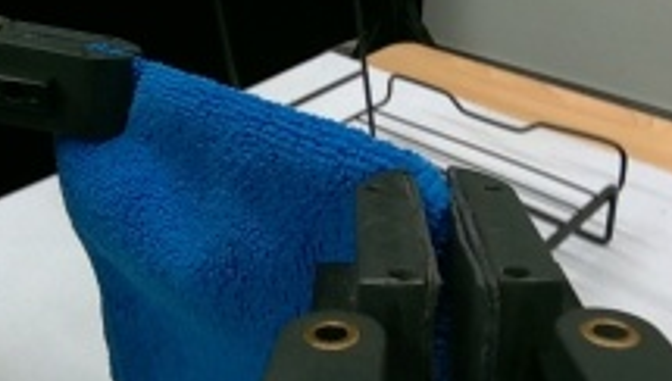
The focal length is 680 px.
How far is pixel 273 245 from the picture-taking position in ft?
0.516

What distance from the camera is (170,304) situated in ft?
0.600

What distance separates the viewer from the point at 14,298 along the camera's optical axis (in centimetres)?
43.0

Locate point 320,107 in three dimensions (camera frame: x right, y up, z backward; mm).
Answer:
(-13, 72, -587)

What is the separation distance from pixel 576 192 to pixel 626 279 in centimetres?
8.7

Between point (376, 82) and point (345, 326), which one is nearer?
point (345, 326)

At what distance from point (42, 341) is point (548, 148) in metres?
0.354

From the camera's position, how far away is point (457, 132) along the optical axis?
0.525m

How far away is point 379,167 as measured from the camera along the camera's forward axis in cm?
12.6

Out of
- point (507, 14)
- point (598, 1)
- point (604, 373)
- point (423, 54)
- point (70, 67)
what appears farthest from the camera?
point (507, 14)

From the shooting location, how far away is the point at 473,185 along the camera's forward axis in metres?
0.111

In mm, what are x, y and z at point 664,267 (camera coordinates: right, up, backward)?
(182, -42, -368)

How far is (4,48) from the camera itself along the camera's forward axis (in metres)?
0.181

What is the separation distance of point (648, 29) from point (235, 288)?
152.6 centimetres

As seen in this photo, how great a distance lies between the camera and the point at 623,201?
0.422 m

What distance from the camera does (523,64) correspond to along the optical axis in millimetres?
1762

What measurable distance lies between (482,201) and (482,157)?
0.396 m

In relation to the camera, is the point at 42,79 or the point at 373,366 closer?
the point at 373,366

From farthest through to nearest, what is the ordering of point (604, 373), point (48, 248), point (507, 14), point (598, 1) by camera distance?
point (507, 14) → point (598, 1) → point (48, 248) → point (604, 373)

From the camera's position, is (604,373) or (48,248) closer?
(604,373)

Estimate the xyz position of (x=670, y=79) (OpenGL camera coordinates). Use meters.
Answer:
(0.747, 0.248, -1.474)

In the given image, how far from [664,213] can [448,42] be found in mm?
1586

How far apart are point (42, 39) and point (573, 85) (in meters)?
1.651
